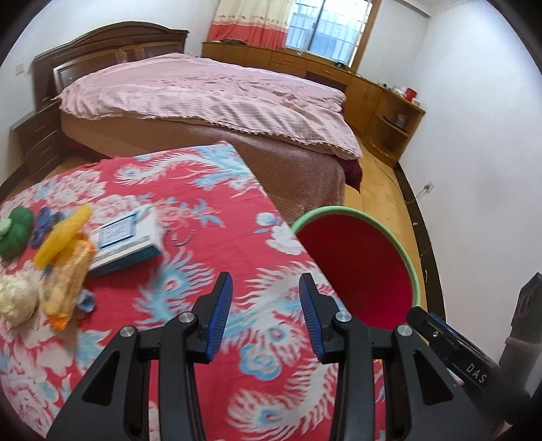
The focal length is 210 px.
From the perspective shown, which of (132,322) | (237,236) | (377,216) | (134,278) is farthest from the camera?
(377,216)

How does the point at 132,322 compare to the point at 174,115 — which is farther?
the point at 174,115

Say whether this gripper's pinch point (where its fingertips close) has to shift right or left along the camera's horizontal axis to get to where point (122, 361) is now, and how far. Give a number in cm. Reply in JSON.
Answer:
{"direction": "left", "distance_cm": 5.1}

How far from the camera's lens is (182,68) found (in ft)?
4.330

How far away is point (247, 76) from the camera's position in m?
1.268

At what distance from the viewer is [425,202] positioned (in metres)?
1.270

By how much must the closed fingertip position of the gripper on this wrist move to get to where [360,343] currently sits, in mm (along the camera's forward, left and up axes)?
(-70, -33, -8)

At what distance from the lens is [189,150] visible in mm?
339

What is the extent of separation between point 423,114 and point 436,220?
1.271 m

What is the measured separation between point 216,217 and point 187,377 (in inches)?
8.35

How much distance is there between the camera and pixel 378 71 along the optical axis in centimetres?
209.2

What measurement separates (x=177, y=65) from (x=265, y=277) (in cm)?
207.4

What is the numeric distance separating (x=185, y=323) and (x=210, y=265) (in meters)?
0.135

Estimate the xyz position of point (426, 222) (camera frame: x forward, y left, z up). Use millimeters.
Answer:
(1189, -1141, 14)

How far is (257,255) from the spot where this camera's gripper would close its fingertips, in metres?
0.096

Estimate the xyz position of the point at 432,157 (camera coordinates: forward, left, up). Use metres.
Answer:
(1.280, -1.370, 0.562)

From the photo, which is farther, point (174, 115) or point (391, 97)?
point (391, 97)

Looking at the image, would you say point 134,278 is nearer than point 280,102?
Yes

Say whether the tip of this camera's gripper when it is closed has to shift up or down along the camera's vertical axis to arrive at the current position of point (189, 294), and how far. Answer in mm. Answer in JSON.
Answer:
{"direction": "down", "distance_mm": 30}

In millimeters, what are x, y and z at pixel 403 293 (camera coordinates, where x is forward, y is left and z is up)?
(288, -230, -118)

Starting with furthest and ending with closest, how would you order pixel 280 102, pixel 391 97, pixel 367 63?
pixel 367 63 > pixel 391 97 > pixel 280 102

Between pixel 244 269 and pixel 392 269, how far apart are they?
284 mm

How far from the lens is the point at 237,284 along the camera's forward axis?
7.75 inches

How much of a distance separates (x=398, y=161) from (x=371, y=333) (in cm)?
244.4

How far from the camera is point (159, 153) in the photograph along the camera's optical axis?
317mm

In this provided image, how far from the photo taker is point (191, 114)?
66.4 centimetres

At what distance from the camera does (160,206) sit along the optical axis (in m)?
0.240
